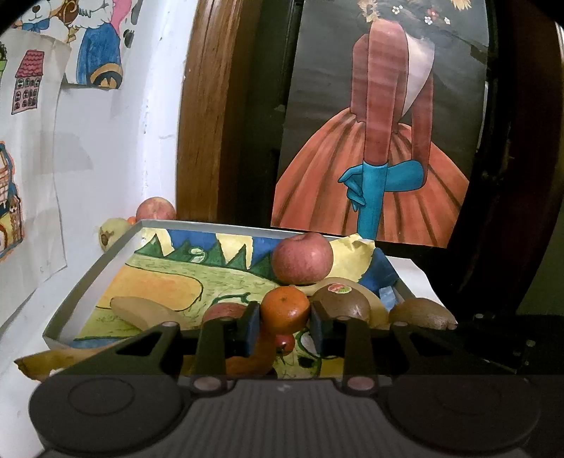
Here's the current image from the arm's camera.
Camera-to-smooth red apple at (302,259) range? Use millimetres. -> 285mm
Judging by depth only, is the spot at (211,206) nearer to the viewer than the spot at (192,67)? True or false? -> false
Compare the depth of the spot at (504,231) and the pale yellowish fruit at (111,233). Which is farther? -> the spot at (504,231)
